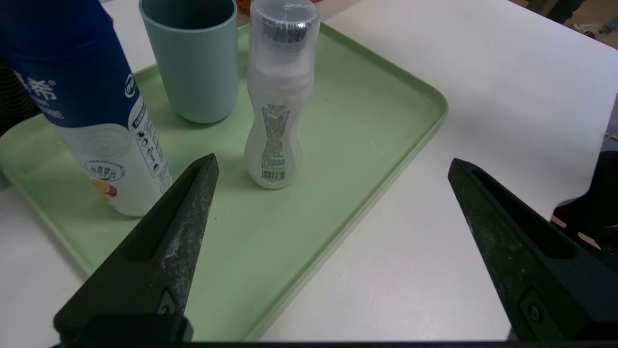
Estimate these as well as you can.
Checking: how far is the blue-capped bottle at pixel (91, 111) from point (511, 141)?
0.398m
By how much does the camera's distance to point (408, 93) exceed its distance to the blue-capped bottle at pixel (91, 111)?
0.226m
Compute the depth of point (479, 79) in camera coordinates.
0.422m
Say which is more distant from the camera: point (565, 192) or point (37, 154).
Point (565, 192)
What is the depth value of point (223, 13)?
0.263m
From where the camera sits, does point (531, 296) lie nearer than point (511, 141)?
Yep
Point (531, 296) and point (479, 79): distance?
0.419m
I'd like to know the distance between point (565, 192) and point (37, 154).
0.505m
